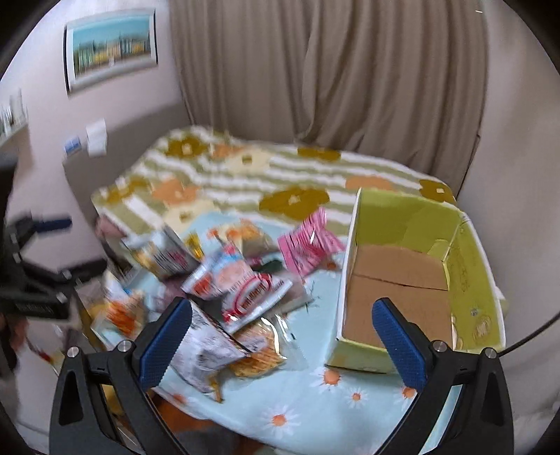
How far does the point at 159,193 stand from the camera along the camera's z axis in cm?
90.4

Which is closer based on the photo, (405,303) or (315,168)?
(405,303)

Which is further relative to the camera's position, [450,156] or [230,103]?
[230,103]

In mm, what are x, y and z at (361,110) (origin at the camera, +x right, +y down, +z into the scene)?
(525, -846, 1157)

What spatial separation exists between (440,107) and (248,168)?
1.27 m

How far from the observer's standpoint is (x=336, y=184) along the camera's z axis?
100.1cm

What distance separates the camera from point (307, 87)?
41.71 inches

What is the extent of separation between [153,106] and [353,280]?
169.5cm

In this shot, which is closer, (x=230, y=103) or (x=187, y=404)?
(x=187, y=404)

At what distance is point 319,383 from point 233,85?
1.80 metres

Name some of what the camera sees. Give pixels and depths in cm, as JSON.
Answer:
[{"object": "box", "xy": [413, 273], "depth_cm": 37.9}, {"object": "pink packet", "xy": [308, 245], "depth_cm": 38.5}]

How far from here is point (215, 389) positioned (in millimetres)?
242

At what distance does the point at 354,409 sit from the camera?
22.2 centimetres

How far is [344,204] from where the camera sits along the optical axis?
2.925 ft

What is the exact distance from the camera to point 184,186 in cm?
103.2

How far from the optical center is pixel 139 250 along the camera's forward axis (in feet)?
1.02

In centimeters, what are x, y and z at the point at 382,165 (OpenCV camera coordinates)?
(59.2, -43.2, 111.4)

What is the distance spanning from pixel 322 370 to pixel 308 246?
0.708 ft
